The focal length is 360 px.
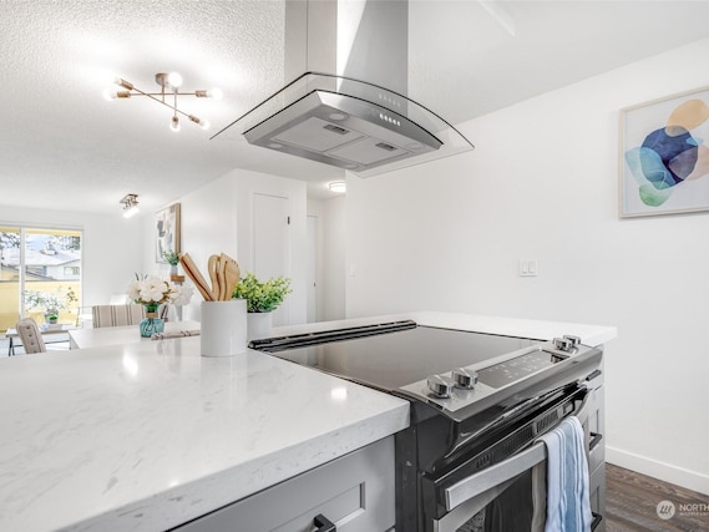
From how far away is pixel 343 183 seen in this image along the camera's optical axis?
4549 mm

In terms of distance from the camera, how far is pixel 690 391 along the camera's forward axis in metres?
1.82

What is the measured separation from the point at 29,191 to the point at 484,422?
21.3 ft

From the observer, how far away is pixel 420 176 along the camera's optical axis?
308cm

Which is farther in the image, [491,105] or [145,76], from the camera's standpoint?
[491,105]

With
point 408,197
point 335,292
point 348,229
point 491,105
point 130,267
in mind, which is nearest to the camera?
point 491,105

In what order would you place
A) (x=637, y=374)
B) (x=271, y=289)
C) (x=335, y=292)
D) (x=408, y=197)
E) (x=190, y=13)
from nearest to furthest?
(x=271, y=289), (x=190, y=13), (x=637, y=374), (x=408, y=197), (x=335, y=292)

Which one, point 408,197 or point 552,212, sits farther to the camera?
point 408,197

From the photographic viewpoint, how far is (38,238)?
6358 millimetres

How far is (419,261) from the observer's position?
10.1ft

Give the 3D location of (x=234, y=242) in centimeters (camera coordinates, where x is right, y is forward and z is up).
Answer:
(-136, 405, 27)

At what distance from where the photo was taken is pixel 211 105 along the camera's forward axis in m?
2.49

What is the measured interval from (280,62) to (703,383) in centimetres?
275

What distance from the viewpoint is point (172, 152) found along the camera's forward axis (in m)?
3.42

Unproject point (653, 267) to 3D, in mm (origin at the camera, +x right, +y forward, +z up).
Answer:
(1588, 1928, -7)

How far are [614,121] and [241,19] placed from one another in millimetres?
2080

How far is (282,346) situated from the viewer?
1.08 meters

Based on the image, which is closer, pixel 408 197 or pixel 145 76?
pixel 145 76

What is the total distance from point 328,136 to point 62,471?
106 cm

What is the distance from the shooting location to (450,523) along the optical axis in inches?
23.8

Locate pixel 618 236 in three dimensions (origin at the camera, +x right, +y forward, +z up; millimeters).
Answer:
(1489, 2044, 169)

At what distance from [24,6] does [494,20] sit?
6.82 feet

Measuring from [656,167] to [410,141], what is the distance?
1.54 meters
